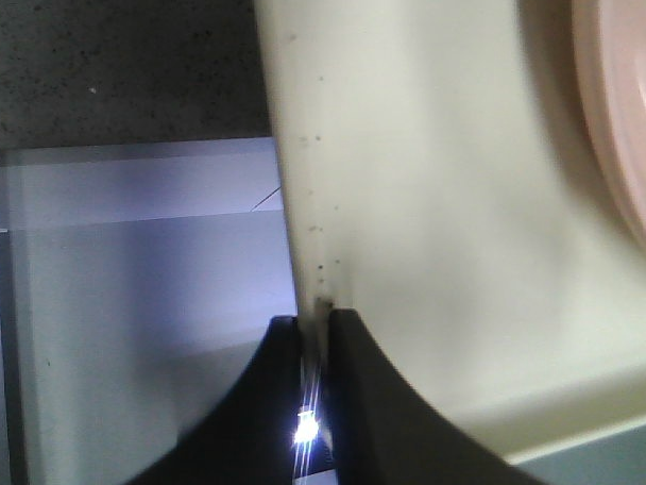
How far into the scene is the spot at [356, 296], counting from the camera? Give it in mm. It's about 154 millimetres away.
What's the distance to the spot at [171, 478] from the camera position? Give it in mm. It's about 61 millimetres away.
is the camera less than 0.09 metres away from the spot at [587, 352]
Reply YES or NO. NO
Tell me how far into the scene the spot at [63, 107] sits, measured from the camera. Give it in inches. Roughly 9 inches.
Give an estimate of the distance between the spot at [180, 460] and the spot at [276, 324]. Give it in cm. ~4 centimetres
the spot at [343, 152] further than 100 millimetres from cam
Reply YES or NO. YES
